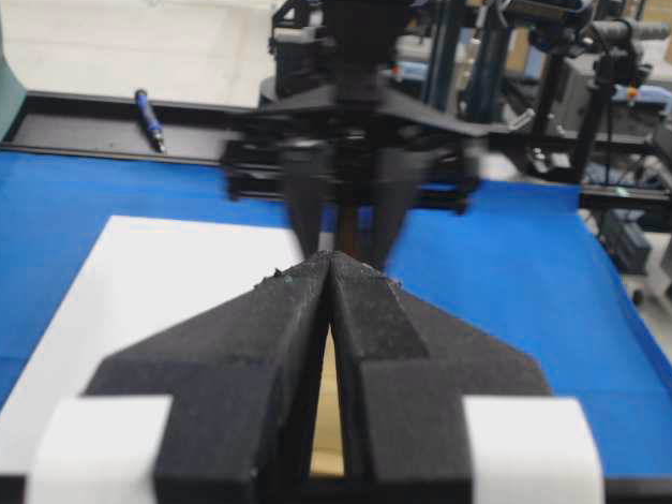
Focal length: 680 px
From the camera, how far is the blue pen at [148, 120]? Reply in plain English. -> The camera is separated from the blue pen at [148, 120] by 90.7cm.
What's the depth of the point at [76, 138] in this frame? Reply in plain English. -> Seen from the camera, the point at [76, 138] lies at a depth of 86.1cm.
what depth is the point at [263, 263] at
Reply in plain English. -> The estimated depth of the point at [263, 263] from the camera is 66.3cm.
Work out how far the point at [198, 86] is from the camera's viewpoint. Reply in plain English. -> The point at [198, 86] is at a depth of 273.6cm.
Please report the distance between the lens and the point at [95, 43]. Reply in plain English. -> Measured from the camera, the point at [95, 43] is 304.1cm away.
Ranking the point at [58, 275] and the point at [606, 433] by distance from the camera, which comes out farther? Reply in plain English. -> Ranking the point at [58, 275] and the point at [606, 433] by depth, the farther comes out as the point at [58, 275].
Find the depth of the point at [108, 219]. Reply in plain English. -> Looking through the camera, the point at [108, 219] is about 70.4cm away.
